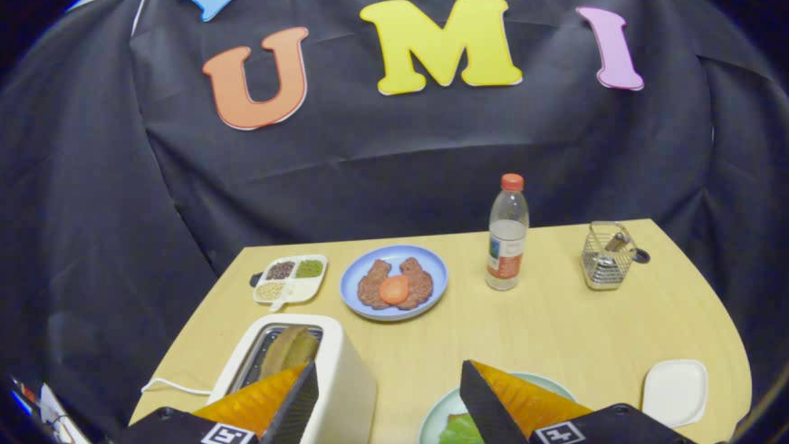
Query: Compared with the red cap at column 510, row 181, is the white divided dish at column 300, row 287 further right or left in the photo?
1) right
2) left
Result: 2)
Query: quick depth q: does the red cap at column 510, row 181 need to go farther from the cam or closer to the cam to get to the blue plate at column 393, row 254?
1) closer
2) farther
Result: 2)
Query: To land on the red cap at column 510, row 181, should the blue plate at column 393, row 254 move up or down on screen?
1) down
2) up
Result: 2)
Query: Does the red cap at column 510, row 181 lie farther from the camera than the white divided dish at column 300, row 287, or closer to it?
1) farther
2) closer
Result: 2)
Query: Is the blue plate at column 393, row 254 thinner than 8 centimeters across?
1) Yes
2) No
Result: 2)
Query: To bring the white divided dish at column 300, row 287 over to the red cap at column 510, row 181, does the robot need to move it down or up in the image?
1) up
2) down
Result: 1)
